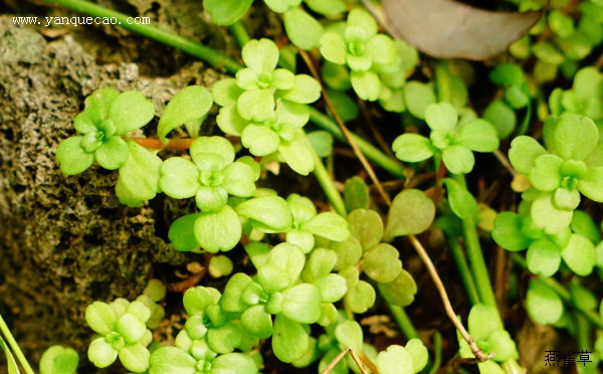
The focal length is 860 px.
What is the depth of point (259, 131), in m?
0.148
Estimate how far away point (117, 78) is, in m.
0.157
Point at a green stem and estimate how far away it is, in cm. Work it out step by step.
Position in the image: (476, 256)
Endpoints: (456, 175), (488, 305)
Apparent size = √((488 - 456)² + (305 - 175)²) = 134 px
Actual size ≈ 2.5 cm
Distance from the camera = focal length · actual size / apparent size = 860 · 2.5 / 134 = 16.0 cm
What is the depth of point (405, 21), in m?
0.172
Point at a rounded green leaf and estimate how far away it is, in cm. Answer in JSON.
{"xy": [140, 173], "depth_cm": 13.9}
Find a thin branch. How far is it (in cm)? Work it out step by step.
Position in the image: (346, 128)
Endpoints: (299, 49), (388, 204)
Apparent size = √((388 - 299)² + (204 - 49)²) = 179 px
Actual size ≈ 3.5 cm
Distance from the camera = focal length · actual size / apparent size = 860 · 3.5 / 179 = 16.8 cm
